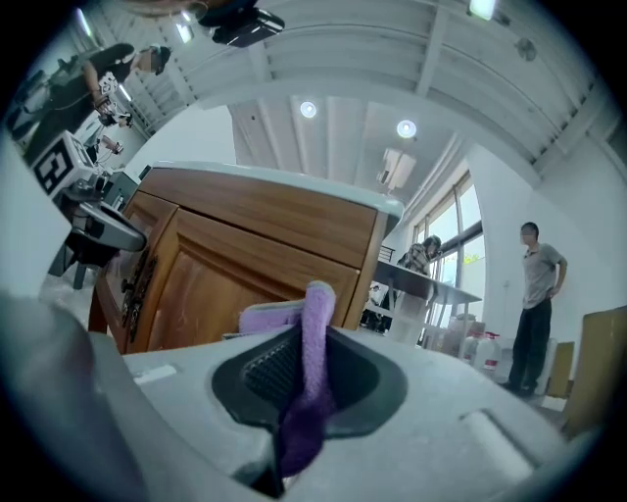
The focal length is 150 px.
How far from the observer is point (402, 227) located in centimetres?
631.2

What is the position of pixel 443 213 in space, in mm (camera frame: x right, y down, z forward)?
(4158, -1262, 3826)

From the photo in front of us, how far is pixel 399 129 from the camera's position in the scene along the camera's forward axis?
10.298 feet

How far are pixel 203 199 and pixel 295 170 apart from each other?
8399 millimetres

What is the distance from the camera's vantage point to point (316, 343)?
0.278 feet

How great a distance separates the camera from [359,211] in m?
0.16

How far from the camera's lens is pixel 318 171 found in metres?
6.90

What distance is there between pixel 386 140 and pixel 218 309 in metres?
6.06

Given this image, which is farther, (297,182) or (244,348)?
(297,182)

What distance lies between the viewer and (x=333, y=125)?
176.80 inches

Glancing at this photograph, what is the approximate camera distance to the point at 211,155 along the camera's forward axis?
2.92 meters

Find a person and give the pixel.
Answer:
(534, 293)

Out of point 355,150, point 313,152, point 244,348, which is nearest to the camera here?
point 244,348

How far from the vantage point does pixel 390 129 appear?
11.957 feet

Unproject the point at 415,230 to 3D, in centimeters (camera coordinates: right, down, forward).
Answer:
(415.9, -87.8, 538.0)

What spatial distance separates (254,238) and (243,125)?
8240 mm

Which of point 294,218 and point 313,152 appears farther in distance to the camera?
point 313,152

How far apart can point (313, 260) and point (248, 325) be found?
8.4 centimetres
